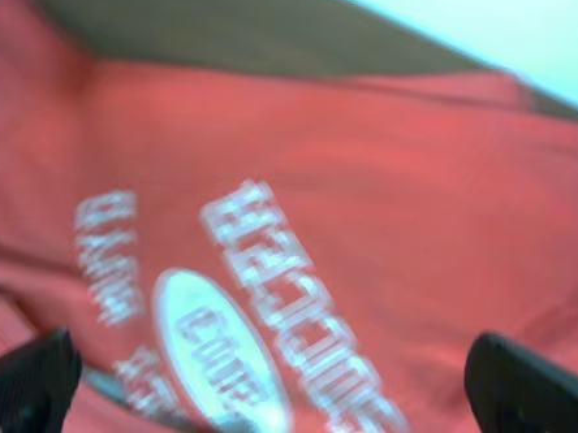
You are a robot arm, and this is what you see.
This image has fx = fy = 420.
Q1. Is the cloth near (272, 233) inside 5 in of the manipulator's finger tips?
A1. No.

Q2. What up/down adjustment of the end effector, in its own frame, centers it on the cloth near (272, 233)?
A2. Down 4.1 in.

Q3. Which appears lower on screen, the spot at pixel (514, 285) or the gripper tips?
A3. The gripper tips.

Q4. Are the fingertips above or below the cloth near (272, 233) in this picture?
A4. Below.

